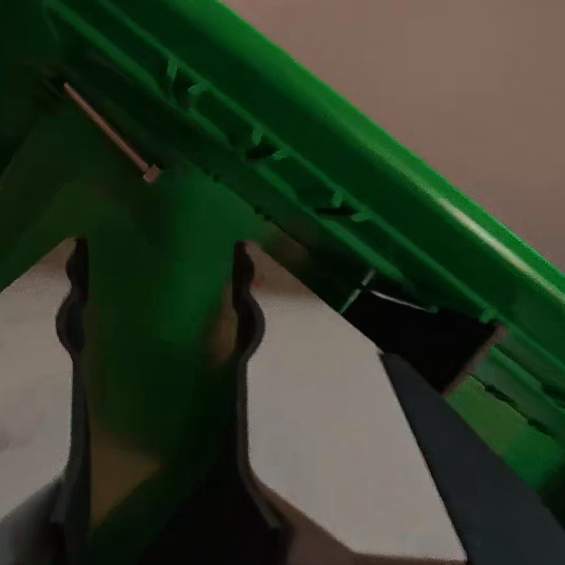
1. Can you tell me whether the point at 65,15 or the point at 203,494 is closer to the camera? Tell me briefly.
It looks like the point at 65,15 is nearer.
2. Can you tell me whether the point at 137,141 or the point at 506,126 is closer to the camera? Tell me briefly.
It looks like the point at 137,141 is nearer.
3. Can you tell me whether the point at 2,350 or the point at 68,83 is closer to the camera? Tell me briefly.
It looks like the point at 2,350 is nearer.
